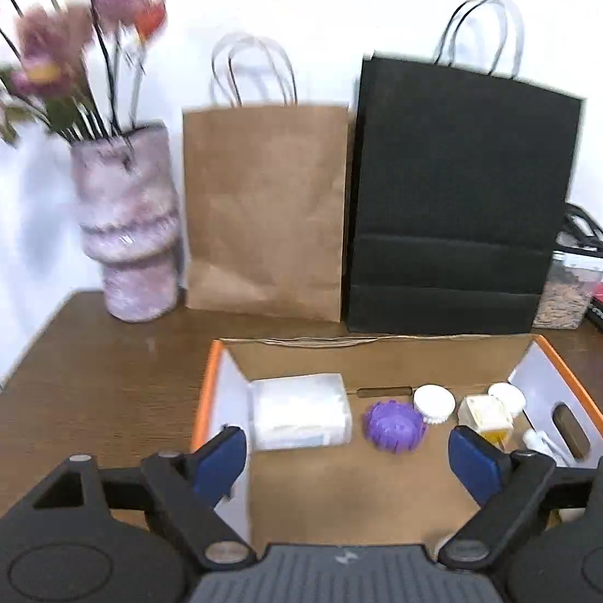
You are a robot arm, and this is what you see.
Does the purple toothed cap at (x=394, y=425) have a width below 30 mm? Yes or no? No.
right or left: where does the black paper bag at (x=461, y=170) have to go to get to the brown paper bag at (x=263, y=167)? left
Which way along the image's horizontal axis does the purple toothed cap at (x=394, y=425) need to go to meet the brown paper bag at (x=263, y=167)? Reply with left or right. left
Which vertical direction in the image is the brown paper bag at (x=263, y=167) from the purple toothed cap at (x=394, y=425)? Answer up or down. up
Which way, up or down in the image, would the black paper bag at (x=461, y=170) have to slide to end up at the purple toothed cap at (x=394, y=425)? down
